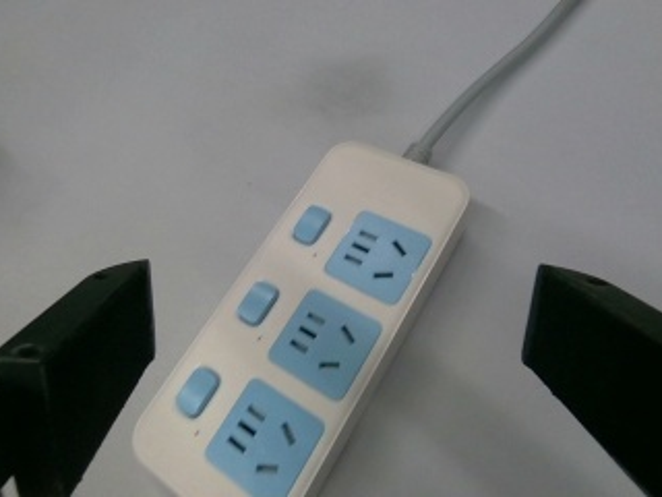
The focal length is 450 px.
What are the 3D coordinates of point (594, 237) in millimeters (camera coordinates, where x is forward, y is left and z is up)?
(207, -115, 5)

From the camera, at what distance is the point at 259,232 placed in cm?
23.6

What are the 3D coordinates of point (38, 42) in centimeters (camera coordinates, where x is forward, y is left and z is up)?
(36.7, 25.4, 17.9)

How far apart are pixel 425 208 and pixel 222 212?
11.3cm

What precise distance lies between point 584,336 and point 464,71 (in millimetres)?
219

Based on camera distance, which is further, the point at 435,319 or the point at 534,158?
the point at 534,158

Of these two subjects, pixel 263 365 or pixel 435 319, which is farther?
pixel 435 319

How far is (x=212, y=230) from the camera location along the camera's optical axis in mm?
242

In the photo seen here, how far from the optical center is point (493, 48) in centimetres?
27.0

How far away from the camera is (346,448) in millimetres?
182

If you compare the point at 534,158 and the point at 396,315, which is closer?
the point at 396,315

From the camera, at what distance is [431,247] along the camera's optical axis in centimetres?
18.7

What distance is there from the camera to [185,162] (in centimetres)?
27.0

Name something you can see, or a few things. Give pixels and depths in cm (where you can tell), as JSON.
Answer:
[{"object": "cable", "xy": [495, 71]}, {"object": "power strip", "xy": [311, 332], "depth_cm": 17.7}]

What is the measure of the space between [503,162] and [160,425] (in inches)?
7.88

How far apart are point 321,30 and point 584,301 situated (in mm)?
276

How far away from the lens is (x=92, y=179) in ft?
0.908

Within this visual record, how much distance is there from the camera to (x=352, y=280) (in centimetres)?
18.5
